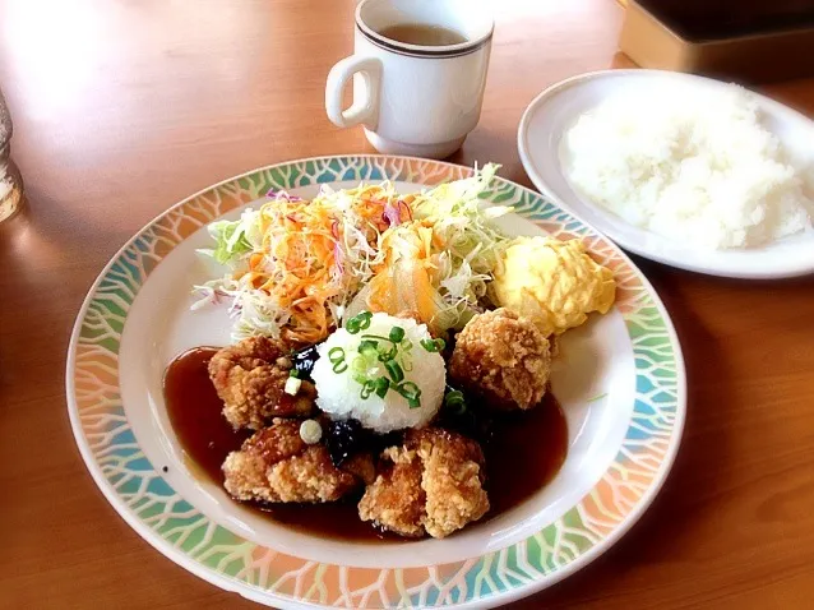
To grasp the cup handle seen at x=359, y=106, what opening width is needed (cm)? Probably around 2.8 cm.
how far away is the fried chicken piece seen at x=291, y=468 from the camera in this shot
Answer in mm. Looks like 462 mm.
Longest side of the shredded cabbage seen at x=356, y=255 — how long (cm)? It measures roughly 15.8 cm.
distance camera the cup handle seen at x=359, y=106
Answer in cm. Somewhere near 60.4 cm.
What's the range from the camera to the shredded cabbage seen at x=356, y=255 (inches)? The depth is 22.1 in.
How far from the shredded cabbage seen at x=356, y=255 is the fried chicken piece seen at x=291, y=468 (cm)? 13.9 cm or so.
